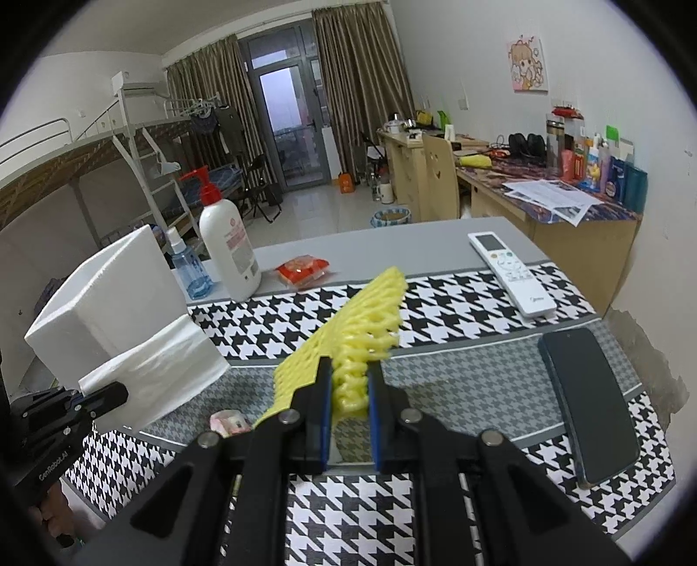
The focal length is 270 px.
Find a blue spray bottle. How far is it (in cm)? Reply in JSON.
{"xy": [187, 266], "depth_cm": 37.4}
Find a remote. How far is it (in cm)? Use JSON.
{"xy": [512, 271], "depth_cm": 28.8}
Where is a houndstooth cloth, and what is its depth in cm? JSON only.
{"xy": [458, 296], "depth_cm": 30.3}
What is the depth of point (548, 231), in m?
0.460
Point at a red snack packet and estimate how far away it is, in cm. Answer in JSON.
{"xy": [302, 270], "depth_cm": 35.9}
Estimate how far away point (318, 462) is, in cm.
6.3
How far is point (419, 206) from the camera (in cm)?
167.6
